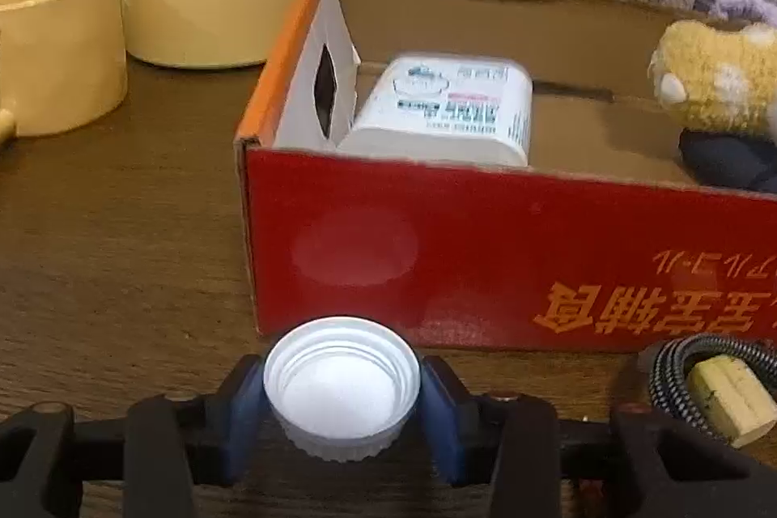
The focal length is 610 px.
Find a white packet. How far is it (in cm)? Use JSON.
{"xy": [445, 115], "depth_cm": 20.0}
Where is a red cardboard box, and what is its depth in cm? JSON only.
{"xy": [510, 265], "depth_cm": 16.1}
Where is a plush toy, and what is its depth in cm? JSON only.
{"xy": [769, 103], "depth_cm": 23.9}
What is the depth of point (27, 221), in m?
0.235
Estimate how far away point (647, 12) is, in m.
0.322
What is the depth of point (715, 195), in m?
0.141
